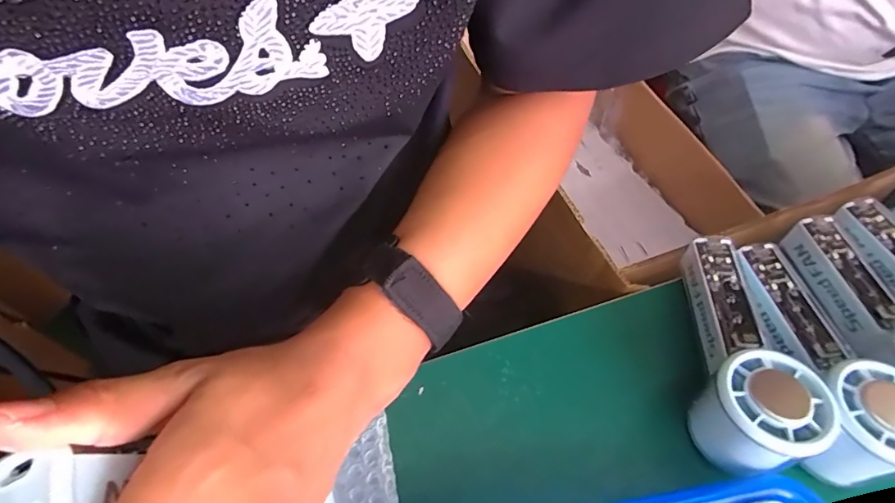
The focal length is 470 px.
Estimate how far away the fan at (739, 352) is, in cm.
30.3
